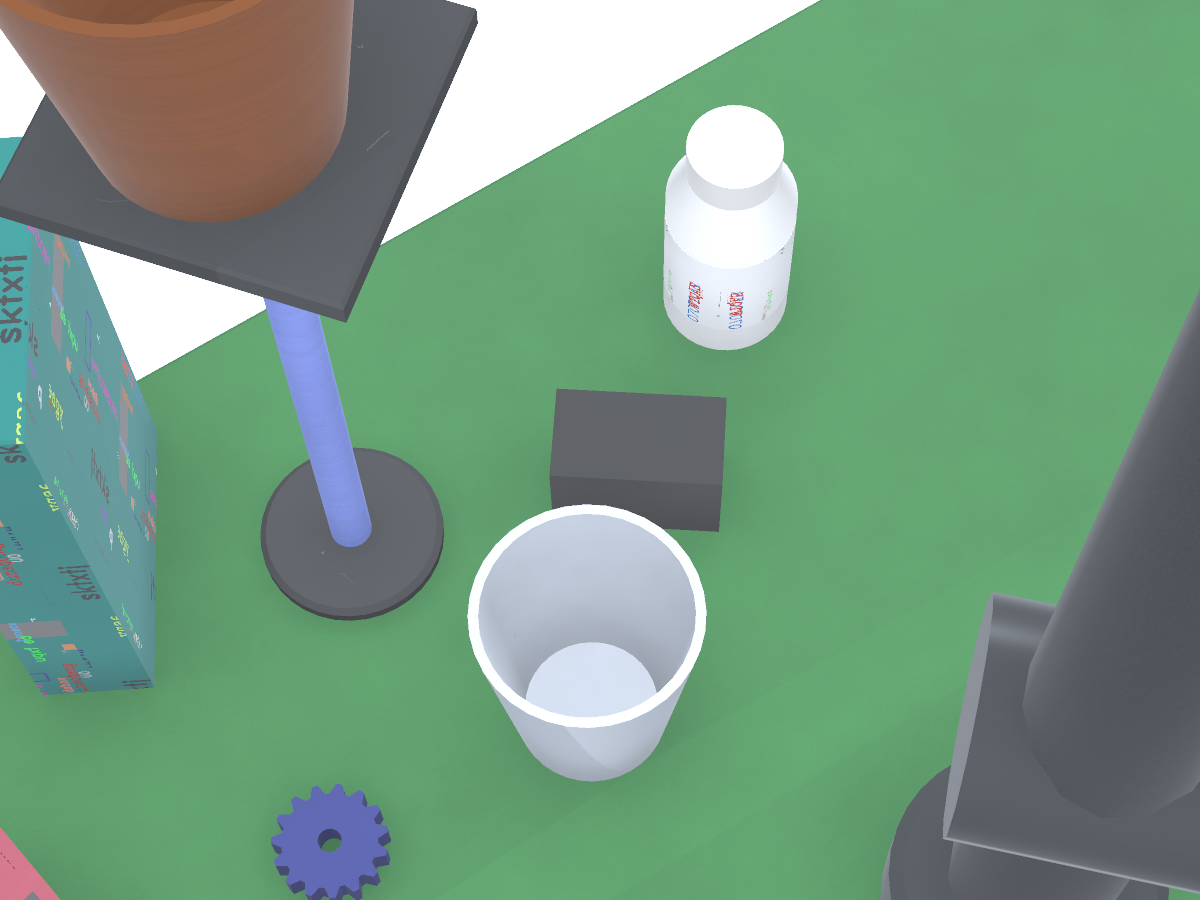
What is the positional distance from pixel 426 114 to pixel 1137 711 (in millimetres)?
208

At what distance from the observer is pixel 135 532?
0.766 meters

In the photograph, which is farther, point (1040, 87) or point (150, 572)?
point (1040, 87)

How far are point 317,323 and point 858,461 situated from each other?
223 mm

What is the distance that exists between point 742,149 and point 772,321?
9.0 centimetres

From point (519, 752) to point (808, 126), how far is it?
0.250 metres

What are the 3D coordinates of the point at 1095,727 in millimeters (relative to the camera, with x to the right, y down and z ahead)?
(107, 60, 528)

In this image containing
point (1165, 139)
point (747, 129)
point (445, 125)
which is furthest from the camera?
point (445, 125)

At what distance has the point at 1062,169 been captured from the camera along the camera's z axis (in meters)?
0.858

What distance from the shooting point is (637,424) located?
777mm

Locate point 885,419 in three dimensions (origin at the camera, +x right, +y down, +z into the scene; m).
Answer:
(0.095, -0.010, 0.818)

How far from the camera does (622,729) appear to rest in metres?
0.698

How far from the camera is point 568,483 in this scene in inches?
30.50

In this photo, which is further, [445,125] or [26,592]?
[445,125]

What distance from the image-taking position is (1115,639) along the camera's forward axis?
0.487 metres

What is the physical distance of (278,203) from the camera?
0.555 m

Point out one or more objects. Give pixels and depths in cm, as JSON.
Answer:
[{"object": "bottle", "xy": [729, 230], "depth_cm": 76.4}, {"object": "gear", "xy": [322, 827], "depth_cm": 75.1}]

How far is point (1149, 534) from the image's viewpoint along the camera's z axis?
1.450ft
